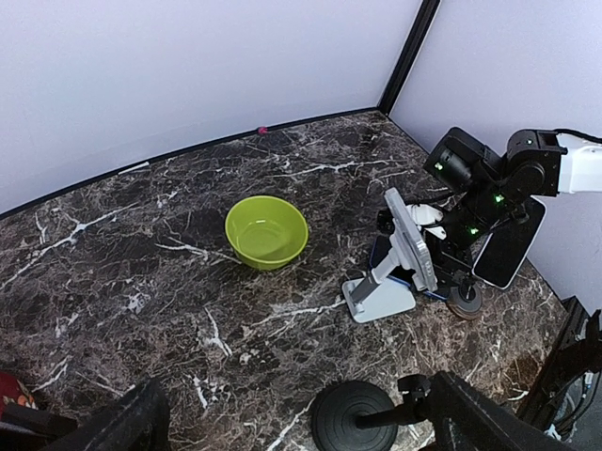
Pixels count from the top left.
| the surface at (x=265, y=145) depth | 62 cm. |
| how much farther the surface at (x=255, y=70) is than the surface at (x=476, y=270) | 12 cm. |
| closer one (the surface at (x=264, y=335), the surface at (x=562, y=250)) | The surface at (x=264, y=335). |
